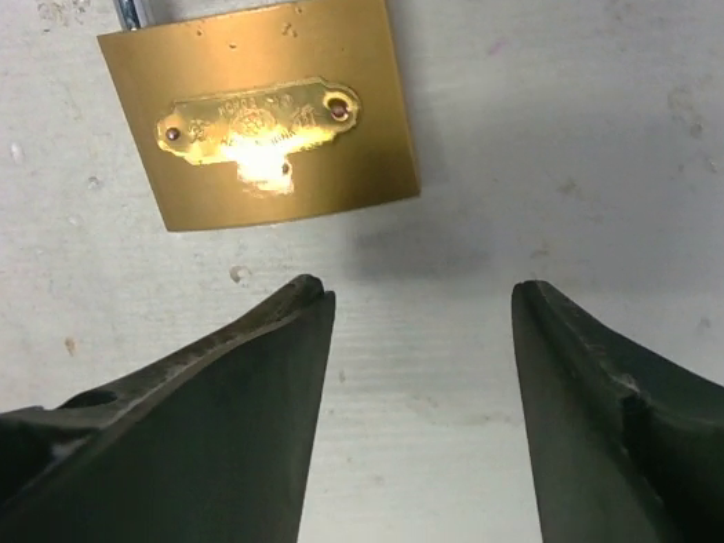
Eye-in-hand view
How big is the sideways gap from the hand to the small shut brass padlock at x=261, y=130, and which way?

left by 3.7 cm

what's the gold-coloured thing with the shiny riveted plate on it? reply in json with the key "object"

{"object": "padlock"}

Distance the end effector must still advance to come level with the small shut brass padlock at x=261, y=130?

2.2 cm

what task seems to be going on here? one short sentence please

the gripper looks like it's open and maybe getting ready to grab the padlock.

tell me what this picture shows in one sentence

a brass padlock lies on a scuffed pale surface, with two dark gripper fingers reaching in from the bottom.

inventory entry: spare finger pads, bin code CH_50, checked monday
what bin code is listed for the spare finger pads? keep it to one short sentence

the bin code is CH_50.

